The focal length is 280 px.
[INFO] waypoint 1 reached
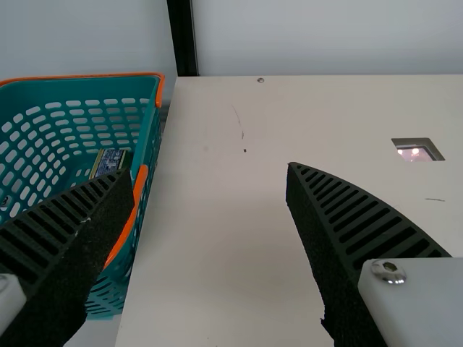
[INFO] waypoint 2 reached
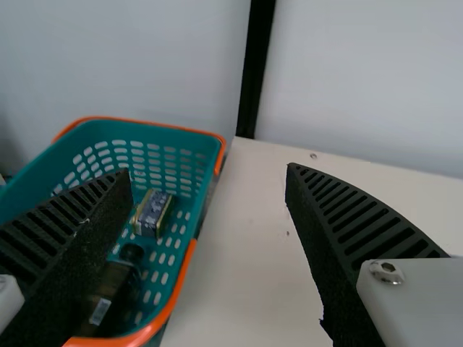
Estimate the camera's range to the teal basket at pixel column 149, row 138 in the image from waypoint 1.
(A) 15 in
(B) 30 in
(A)
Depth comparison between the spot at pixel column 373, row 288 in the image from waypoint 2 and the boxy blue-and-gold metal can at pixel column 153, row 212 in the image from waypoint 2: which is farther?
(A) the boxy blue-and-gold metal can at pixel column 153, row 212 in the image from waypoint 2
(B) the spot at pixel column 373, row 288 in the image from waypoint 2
(A)
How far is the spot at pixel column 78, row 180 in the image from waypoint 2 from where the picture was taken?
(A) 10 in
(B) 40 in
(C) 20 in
(C)
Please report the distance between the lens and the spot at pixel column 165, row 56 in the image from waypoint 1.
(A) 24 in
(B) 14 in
(A)
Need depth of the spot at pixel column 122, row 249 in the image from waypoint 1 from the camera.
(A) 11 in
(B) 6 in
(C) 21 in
(A)
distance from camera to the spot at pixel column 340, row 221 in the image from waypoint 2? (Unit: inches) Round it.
4 in
